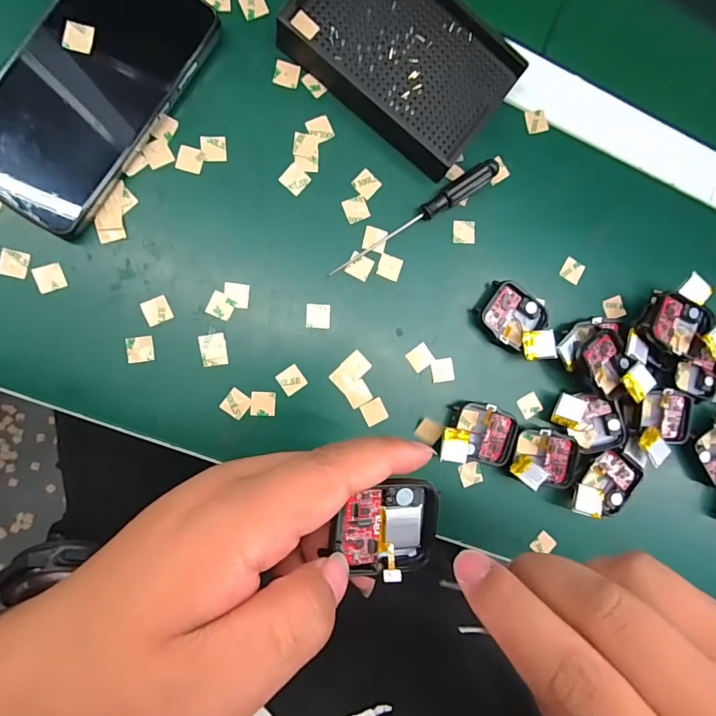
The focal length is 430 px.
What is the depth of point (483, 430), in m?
0.277
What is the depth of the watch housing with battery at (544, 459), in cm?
29.1
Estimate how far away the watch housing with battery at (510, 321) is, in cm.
29.0
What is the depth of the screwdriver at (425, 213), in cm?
28.2
